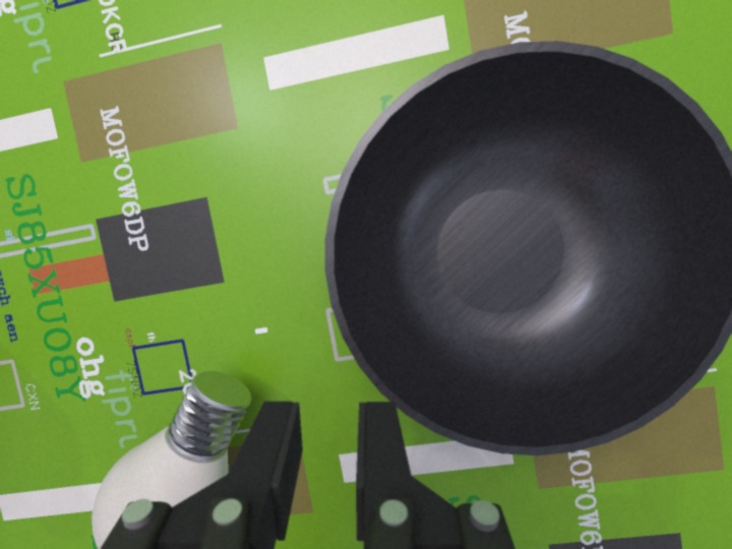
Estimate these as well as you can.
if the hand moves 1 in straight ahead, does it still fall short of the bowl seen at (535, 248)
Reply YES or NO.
YES

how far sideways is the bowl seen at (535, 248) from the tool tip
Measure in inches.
3 to the right

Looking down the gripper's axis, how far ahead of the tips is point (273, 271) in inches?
4

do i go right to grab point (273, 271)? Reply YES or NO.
NO

